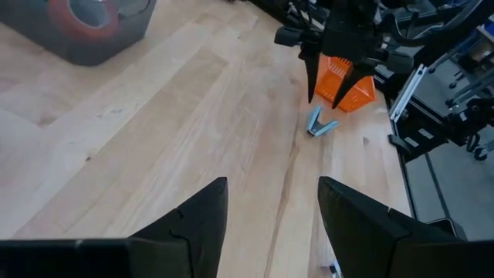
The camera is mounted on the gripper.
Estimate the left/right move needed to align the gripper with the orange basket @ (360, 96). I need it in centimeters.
Seen from the wrist camera, the orange basket @ (360, 96) is offset from the fingertips by 19.3 centimeters to the right.
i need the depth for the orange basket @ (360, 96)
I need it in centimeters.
The orange basket @ (360, 96) lies at roughly 45.5 centimeters from the camera.
